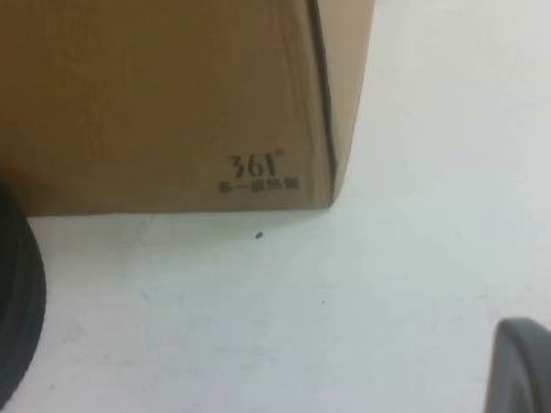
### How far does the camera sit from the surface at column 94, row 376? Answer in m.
Depth: 0.290 meters.

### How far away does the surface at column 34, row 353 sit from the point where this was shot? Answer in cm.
Roughly 30.5 centimeters from the viewpoint.

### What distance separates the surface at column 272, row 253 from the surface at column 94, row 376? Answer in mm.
The distance is about 90 millimeters.

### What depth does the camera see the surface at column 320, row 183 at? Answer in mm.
335 millimeters, roughly.

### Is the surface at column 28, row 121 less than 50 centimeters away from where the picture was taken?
yes

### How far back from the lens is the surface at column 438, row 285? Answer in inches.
Its depth is about 11.8 inches.

